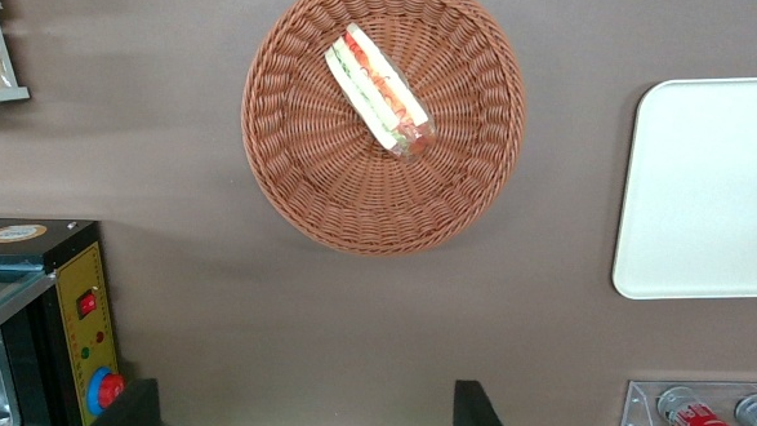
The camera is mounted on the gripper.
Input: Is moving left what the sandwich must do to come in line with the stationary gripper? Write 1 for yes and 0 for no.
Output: 1
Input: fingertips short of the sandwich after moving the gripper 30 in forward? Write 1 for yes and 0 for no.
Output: 0
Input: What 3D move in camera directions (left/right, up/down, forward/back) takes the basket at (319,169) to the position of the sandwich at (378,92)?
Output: right 2.4 in; up 2.3 in; back 4.6 in
